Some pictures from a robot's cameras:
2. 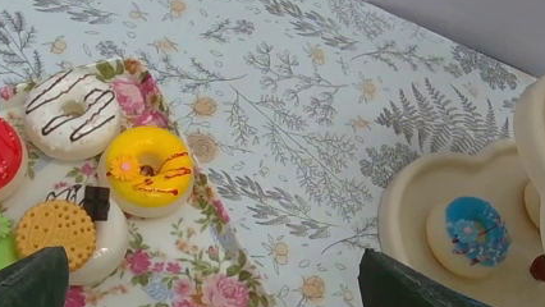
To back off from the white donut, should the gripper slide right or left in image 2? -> right
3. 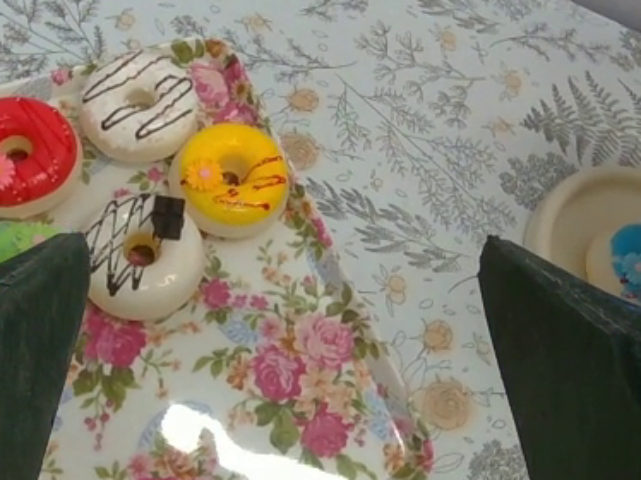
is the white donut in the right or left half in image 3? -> left
